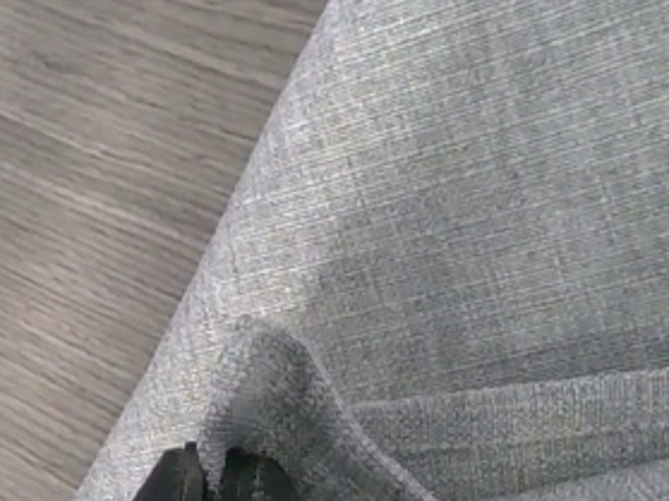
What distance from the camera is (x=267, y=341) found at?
139 mm

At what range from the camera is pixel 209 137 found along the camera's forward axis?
0.196 meters

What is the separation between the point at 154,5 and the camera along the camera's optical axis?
0.199 metres

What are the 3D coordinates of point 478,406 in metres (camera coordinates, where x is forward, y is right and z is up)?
(0.168, 0.025, -0.028)

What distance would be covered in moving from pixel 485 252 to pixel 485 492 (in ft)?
0.141

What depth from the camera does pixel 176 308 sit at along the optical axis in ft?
0.654

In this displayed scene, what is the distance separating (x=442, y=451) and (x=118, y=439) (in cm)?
6.9

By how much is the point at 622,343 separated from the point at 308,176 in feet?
0.206

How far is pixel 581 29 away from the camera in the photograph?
0.161m

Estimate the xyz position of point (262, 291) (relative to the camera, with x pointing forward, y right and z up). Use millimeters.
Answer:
(177, -14, -8)

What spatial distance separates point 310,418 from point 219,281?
0.147 feet

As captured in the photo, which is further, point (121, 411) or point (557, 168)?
point (121, 411)

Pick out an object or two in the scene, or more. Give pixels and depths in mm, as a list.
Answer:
- napkin [624,157]: 165 mm

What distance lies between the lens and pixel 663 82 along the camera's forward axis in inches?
6.34

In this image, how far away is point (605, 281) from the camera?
0.169 metres

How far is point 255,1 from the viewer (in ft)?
0.630

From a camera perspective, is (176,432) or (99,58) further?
(99,58)
